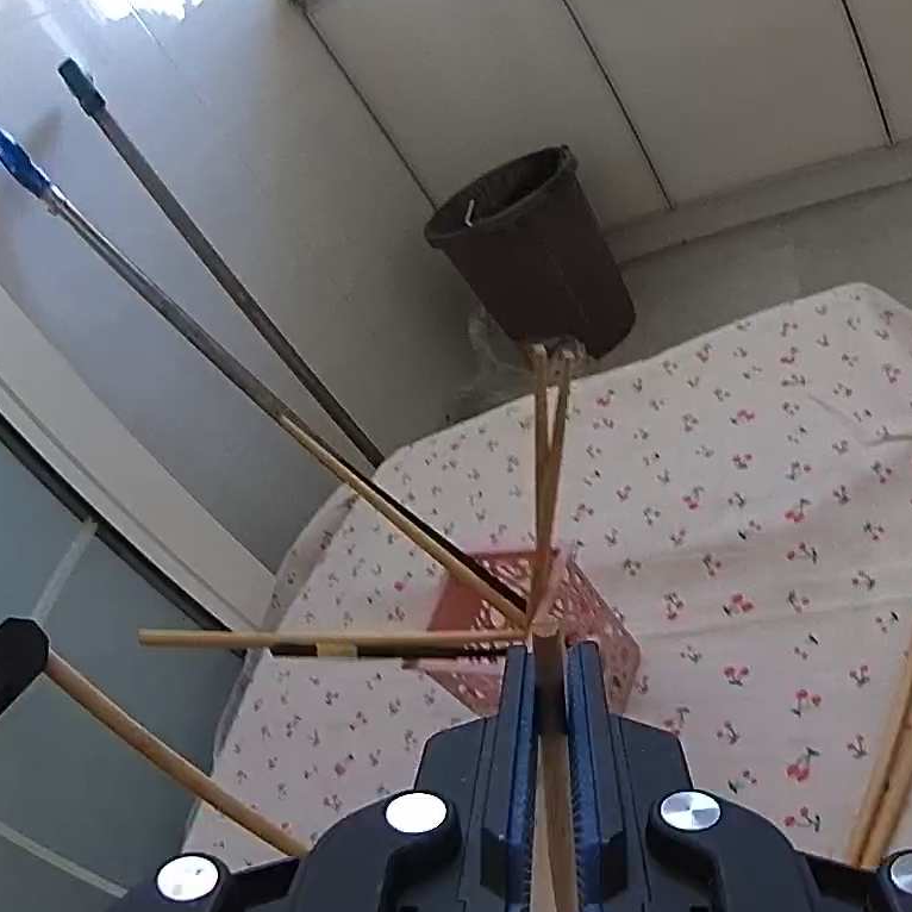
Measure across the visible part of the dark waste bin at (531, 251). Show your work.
Real size: about 22.1 cm
Edges: (472, 292), (607, 239)
Size in the image = sqrt((607 - 472)^2 + (292 - 239)^2) = 145 px
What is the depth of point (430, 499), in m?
0.62
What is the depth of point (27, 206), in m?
0.56
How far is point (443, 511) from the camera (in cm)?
60.2
